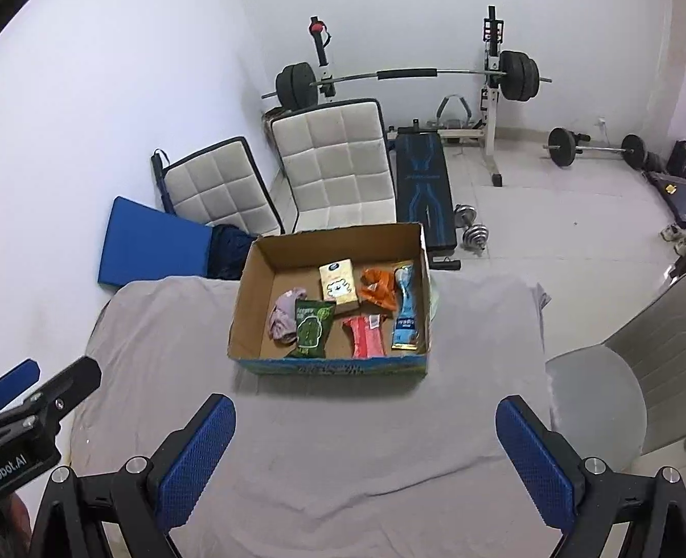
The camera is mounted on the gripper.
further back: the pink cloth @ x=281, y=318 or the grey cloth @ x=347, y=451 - the pink cloth
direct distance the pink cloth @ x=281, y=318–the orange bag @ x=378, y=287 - 7.4 in
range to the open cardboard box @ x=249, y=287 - 23.5 in
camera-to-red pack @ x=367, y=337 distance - 21.3 in
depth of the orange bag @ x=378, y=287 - 22.2 in
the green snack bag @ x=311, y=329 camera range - 21.9 in
